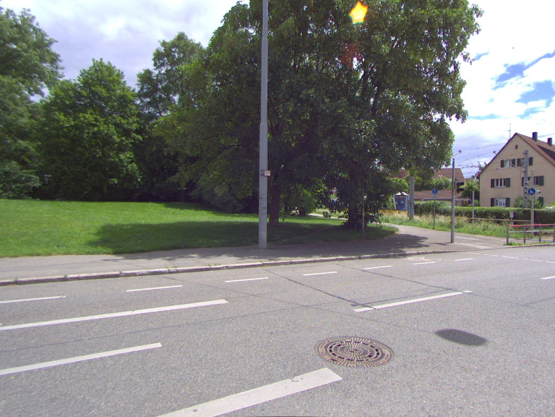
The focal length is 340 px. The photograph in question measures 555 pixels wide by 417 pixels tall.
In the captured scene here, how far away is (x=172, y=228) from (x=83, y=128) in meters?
23.2

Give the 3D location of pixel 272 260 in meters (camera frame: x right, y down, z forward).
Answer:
(-0.15, 1.42, 9.78)

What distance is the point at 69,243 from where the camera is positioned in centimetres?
1117

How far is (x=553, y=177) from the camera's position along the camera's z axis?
4598cm

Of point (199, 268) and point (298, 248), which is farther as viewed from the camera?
point (298, 248)

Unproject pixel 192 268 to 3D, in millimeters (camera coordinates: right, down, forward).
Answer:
(-2140, 1467, 8710)

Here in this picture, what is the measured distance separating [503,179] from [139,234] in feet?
179

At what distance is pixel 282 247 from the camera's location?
12002 millimetres

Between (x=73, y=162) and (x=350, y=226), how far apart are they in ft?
91.5

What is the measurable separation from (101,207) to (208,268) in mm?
21787

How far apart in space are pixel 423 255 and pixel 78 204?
26341mm

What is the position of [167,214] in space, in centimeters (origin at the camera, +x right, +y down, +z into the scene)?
(-766, 43, 2414)

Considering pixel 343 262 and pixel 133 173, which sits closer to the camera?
pixel 343 262

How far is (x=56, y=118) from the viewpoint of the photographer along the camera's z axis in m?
33.1

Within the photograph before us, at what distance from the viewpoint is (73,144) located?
1307 inches

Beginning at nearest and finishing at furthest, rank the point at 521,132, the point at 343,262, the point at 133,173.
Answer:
the point at 343,262, the point at 133,173, the point at 521,132

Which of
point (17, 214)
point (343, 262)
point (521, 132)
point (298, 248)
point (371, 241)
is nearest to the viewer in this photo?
point (343, 262)

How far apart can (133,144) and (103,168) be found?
4.35 metres

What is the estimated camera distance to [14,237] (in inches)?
469

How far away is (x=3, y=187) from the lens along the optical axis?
36382 mm

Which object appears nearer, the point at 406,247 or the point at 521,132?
the point at 406,247

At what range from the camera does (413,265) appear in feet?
30.7

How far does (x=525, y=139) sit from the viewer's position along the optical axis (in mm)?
49430
